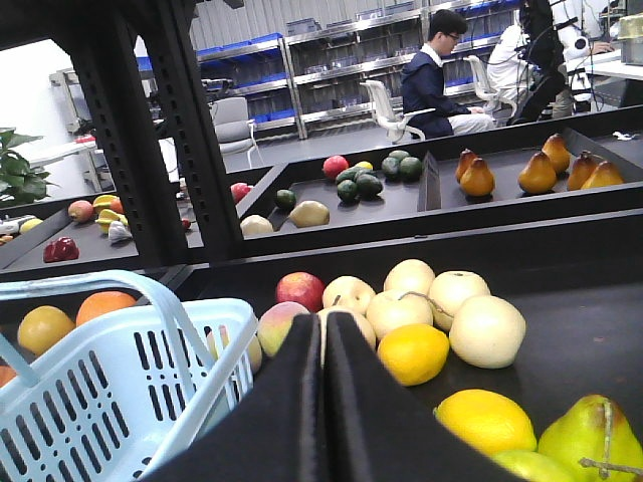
Which is nearer in depth, the spot at (437,222) or the spot at (572,438)? the spot at (572,438)
Which is closer to where the photo was taken from, the spot at (72,200) or the spot at (67,22)? the spot at (67,22)
What distance is the spot at (176,144) from the camera at? about 32.8 inches
What's the depth of the spot at (191,278) in this frame? about 33.7 inches
Give the depth of the spot at (130,89) relative to the camera. about 34.0 inches
Find the distance between the spot at (191,278) and the spot at (572,438). about 24.9 inches
distance from the spot at (72,200) to the spot at (67,22)? about 44.9 inches
